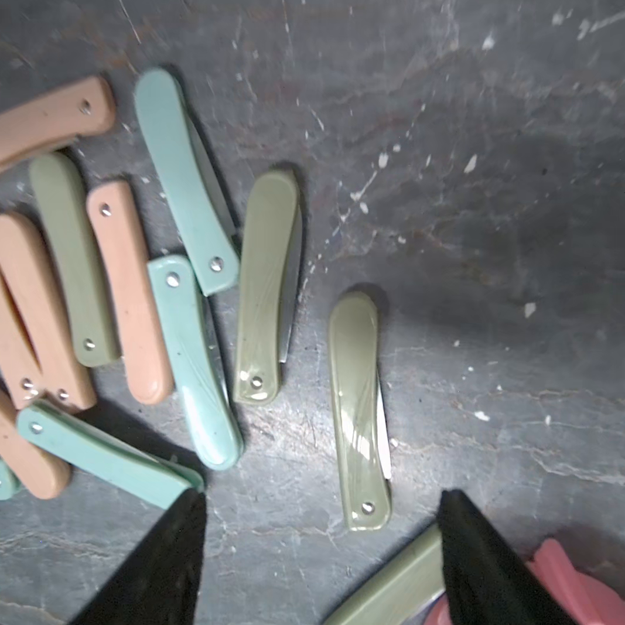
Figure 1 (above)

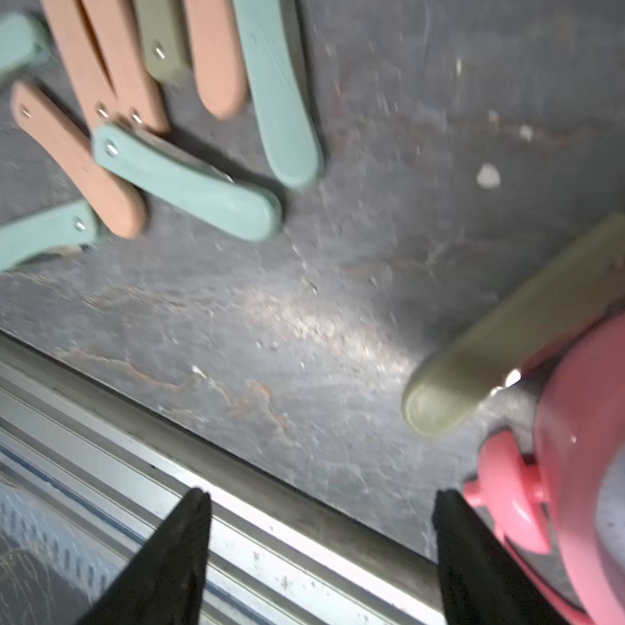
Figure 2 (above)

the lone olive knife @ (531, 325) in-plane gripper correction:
right 7.2 centimeters; up 1.2 centimeters
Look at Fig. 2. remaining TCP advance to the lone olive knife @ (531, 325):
5.8 centimeters
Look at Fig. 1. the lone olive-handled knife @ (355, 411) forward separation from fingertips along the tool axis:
7.6 centimeters
